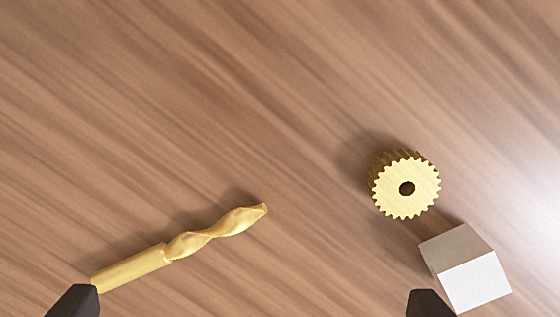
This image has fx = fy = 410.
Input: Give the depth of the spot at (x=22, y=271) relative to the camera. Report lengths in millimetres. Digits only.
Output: 176
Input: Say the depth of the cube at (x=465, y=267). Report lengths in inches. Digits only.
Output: 6.3
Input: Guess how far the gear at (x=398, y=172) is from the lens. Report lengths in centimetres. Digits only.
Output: 15.6
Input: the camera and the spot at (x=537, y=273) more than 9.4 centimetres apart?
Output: yep
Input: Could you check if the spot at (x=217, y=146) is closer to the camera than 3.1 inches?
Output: nope
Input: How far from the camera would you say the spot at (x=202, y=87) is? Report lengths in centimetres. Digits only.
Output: 15.4
